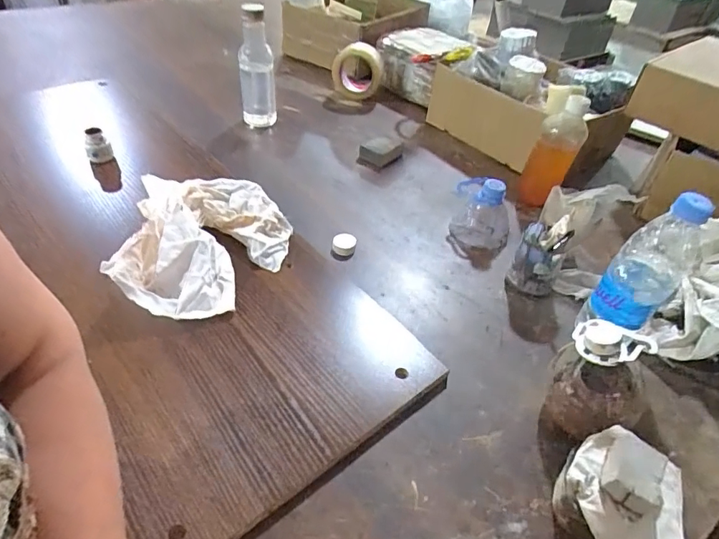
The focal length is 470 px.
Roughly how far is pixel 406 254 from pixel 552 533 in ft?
1.261

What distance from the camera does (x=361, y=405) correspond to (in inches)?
18.90

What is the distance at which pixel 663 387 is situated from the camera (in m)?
0.550

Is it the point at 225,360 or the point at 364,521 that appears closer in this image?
the point at 364,521

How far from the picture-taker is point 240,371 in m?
0.501

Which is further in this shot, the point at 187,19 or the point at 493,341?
the point at 187,19

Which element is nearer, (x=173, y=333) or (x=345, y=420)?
(x=345, y=420)

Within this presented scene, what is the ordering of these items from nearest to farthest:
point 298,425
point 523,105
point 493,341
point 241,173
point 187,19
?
point 298,425
point 493,341
point 241,173
point 523,105
point 187,19

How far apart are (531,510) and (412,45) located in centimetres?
98.0

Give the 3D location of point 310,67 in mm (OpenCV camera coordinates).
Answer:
(-116, -477, 1114)

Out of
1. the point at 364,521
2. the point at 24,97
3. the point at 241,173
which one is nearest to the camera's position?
the point at 364,521

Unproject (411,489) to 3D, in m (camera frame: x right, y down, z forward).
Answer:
(0.049, 0.205, 0.442)

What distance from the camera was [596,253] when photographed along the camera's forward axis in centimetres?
69.0

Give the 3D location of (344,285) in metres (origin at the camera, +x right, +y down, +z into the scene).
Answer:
(-0.019, 0.021, 0.613)

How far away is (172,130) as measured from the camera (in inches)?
33.98

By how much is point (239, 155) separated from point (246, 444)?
543mm

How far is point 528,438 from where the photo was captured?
1.597 feet

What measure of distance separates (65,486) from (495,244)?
0.588 meters

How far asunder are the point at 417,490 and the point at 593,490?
0.149 m

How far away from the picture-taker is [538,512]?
17.02 inches

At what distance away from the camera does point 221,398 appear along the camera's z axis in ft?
1.564

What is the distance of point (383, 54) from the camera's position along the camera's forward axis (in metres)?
1.062

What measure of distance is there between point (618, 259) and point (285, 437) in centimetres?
39.5
